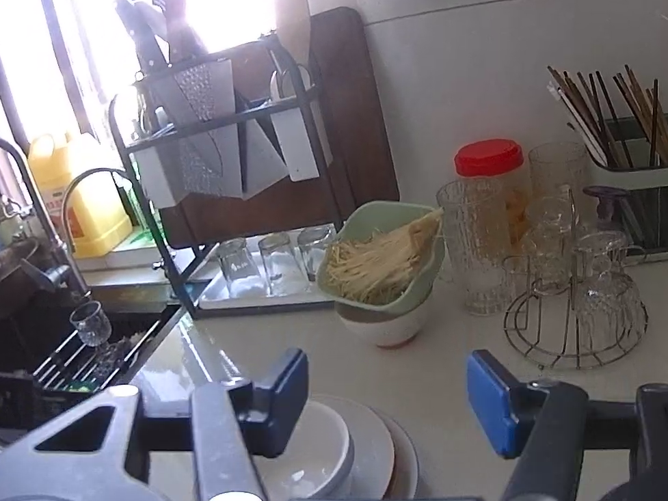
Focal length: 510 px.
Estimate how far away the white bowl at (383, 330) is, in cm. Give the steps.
Physical span ≈ 9.2 cm
Edges: (346, 328), (428, 318)
Span in the image = √((428 - 346)² + (328 - 318)²) = 83 px
Depth = focal length × physical span / span in the image = 510 × 9.2 / 83 = 56.5 cm
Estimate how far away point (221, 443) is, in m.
0.072
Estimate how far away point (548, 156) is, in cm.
62.1
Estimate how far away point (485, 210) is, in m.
0.602
